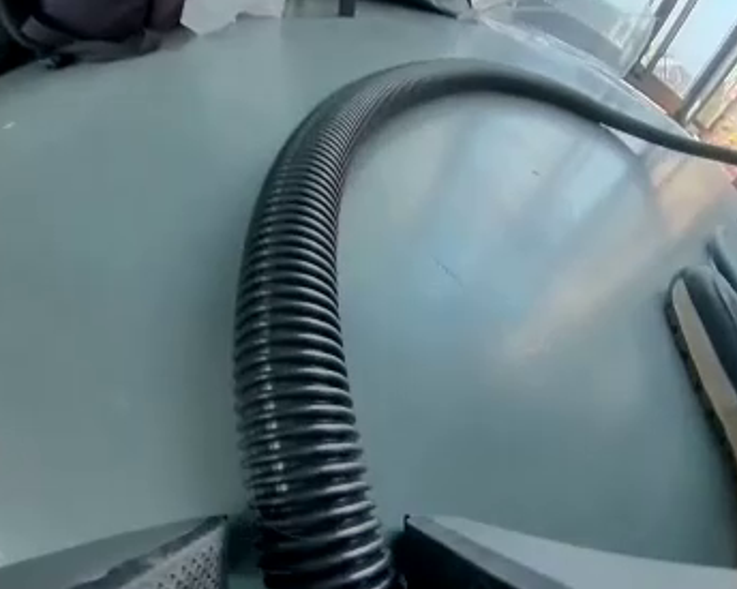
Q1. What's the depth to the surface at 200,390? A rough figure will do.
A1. 11 cm

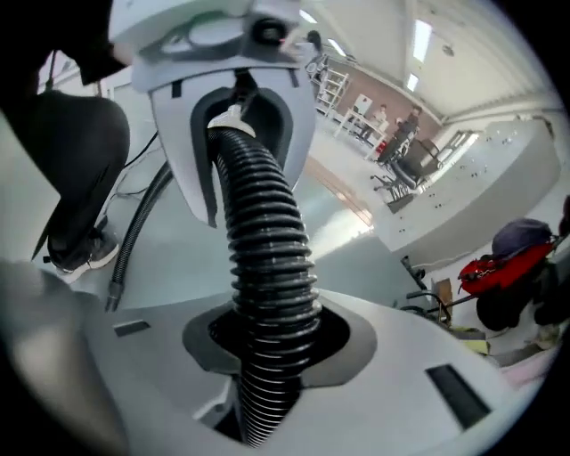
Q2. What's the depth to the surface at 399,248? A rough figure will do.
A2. 102 cm

